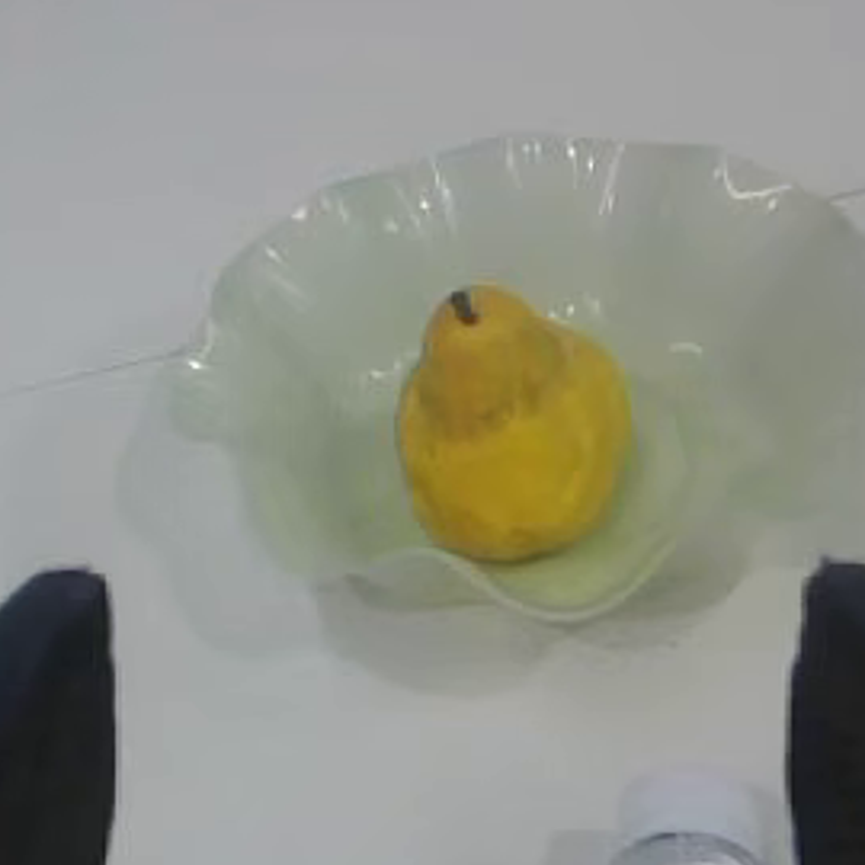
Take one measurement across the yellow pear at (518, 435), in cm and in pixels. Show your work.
True size ~ 6.8 cm
Edges: (402, 390), (623, 477)
Size in the image = sqrt((623 - 402)**2 + (477 - 390)**2) = 238 px
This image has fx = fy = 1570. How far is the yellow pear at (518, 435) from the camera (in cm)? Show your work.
Depth = focal length * true size / size in the image = 1570 * 6.8 / 238 = 44.9 cm
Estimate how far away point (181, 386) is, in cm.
46.7
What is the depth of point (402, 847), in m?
0.39
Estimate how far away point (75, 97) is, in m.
0.74
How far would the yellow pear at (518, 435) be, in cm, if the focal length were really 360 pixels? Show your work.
Depth = focal length * true size / size in the image = 360 * 6.8 / 238 = 10.3 cm
